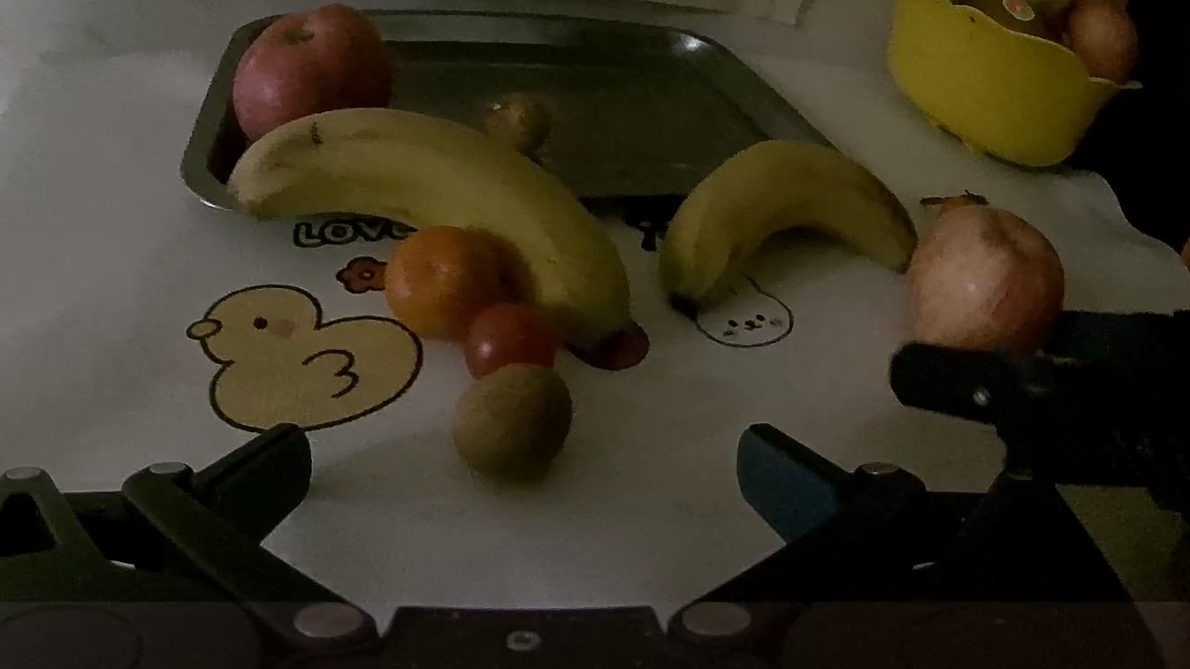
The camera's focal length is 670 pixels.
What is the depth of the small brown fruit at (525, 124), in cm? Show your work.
True size ≈ 2.8 cm
Edges: (489, 107), (548, 136)
Apparent size = √((548 - 489)² + (136 - 107)²) = 66 px
Distance = focal length · true size / apparent size = 670 · 2.8 / 66 = 28.4 cm
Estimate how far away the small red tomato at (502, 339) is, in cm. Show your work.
True size ≈ 2.5 cm
Edges: (462, 346), (553, 331)
Apparent size = √((553 - 462)² + (346 - 331)²) = 92 px
Distance = focal length · true size / apparent size = 670 · 2.5 / 92 = 18.2 cm
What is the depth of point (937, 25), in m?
0.350
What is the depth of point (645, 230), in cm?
26.0
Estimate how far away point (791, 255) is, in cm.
25.9
